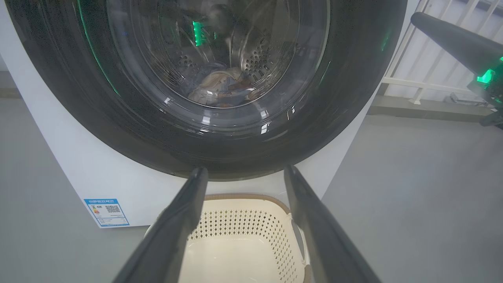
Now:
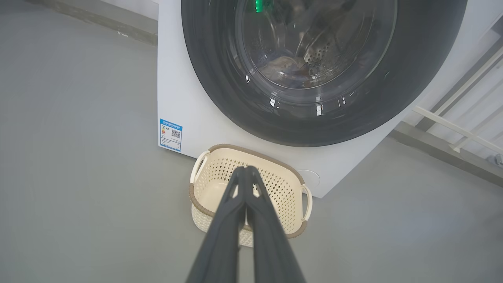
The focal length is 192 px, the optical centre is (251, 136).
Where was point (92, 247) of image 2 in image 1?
out of view
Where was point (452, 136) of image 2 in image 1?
[408, 91]
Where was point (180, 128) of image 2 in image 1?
[114, 201]
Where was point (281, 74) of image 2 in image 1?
[217, 94]
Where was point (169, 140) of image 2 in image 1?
[109, 217]
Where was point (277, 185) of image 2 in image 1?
[261, 220]
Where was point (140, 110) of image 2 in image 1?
[68, 188]
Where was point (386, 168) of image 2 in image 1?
[364, 146]
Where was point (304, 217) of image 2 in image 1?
[305, 260]
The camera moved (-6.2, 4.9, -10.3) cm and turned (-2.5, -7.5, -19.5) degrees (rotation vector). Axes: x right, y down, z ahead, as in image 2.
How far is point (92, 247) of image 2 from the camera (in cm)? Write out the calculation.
Same point in image 1: out of view, so can't triangulate
Depth: about 37.9 cm
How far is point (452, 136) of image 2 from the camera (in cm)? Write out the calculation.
Same point in image 1: (408, 91)
Lens distortion: too large to triangulate
Depth: about 127.8 cm
